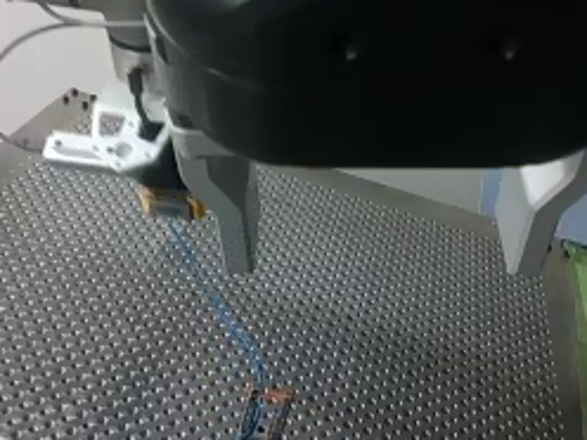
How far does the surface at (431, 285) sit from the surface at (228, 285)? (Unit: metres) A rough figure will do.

Approximately 0.27 m.

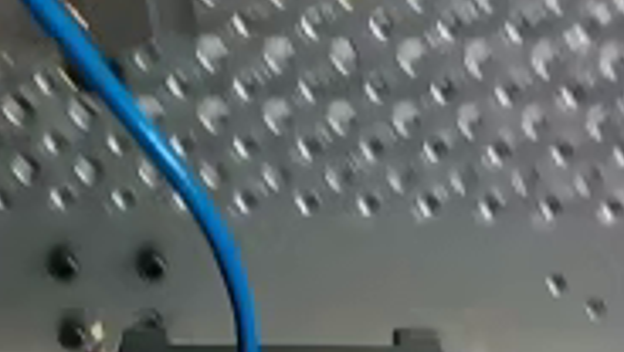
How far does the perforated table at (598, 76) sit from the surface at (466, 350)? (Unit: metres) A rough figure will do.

Approximately 0.11 m.

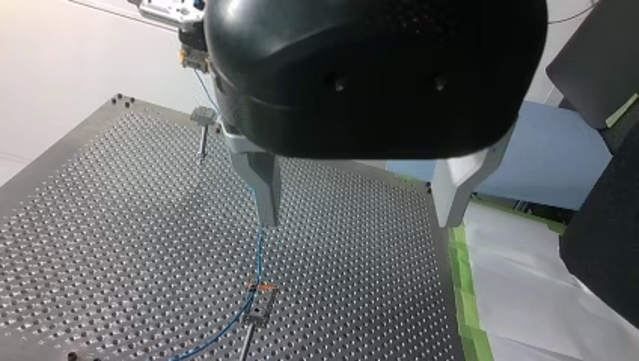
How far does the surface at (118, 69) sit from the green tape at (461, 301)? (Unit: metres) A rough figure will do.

Approximately 1.35 m.

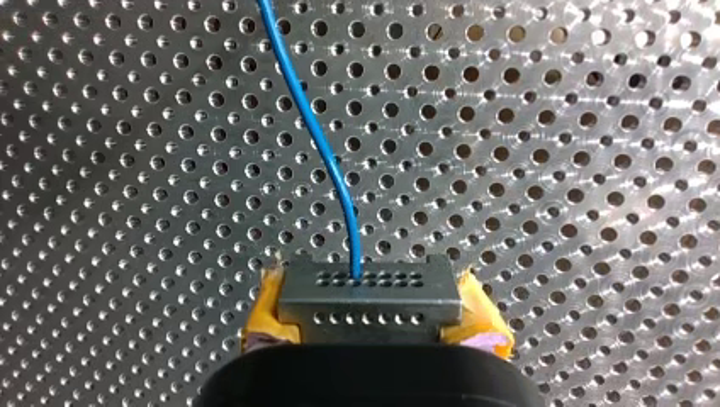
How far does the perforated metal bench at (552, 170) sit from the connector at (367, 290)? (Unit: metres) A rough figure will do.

Approximately 0.19 m.

